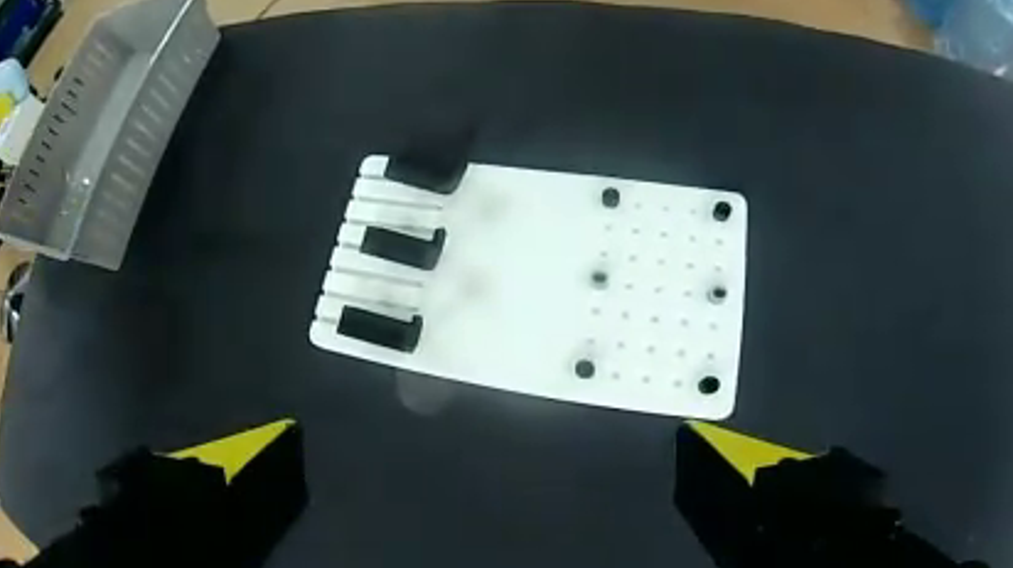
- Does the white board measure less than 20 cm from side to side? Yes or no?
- Yes.
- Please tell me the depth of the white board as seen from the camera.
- 34.6 cm.
